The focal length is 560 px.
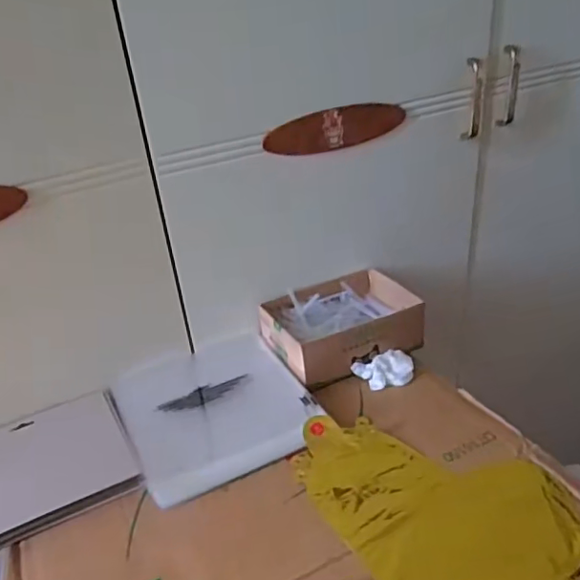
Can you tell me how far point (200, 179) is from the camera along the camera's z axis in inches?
28.98

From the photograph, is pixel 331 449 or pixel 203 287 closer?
pixel 331 449

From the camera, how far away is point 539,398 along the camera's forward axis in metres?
1.526

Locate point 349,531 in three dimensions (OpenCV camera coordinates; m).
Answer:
(0.055, 0.224, 0.512)

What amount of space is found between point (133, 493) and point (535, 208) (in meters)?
1.313

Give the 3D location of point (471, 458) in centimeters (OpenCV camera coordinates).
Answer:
(18.9, 17.5, 58.1)

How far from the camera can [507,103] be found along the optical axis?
797mm

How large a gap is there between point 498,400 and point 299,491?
1.213 metres

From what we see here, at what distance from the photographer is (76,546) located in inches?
20.68

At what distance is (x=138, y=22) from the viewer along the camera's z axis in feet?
2.255

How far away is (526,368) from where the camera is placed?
1.543m

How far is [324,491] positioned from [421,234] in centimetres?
45.6

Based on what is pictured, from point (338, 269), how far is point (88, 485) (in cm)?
46.0

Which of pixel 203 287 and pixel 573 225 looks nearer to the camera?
pixel 203 287

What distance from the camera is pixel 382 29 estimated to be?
0.759 meters

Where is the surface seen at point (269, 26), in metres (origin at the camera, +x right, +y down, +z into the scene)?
(-0.026, -0.337, 0.737)

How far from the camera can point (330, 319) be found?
2.463 feet

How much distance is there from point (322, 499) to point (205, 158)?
17.35 inches

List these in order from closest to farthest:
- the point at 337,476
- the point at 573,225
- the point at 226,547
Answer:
the point at 226,547 → the point at 337,476 → the point at 573,225

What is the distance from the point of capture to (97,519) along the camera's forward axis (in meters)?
0.550

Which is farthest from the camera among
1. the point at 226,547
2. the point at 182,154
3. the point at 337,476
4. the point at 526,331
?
the point at 526,331

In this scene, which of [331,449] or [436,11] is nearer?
[331,449]

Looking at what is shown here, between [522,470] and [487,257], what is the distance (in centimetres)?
115.3
